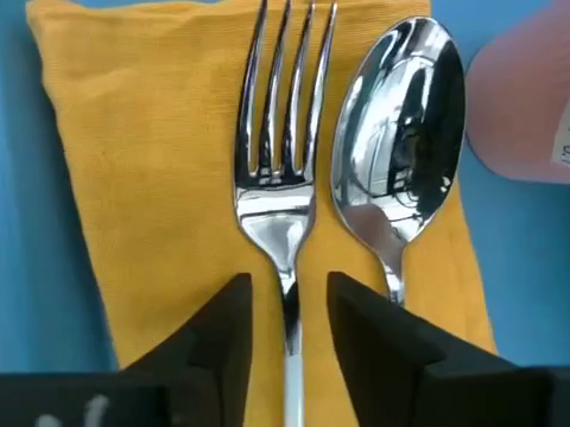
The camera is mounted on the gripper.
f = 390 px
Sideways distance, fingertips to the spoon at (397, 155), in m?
right: 0.034 meters
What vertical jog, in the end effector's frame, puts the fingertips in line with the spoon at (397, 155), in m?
up: 0.033 meters
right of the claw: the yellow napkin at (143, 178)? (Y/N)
N
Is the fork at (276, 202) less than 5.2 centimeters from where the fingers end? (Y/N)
Y
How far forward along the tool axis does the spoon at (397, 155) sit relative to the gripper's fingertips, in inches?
0.8 inches
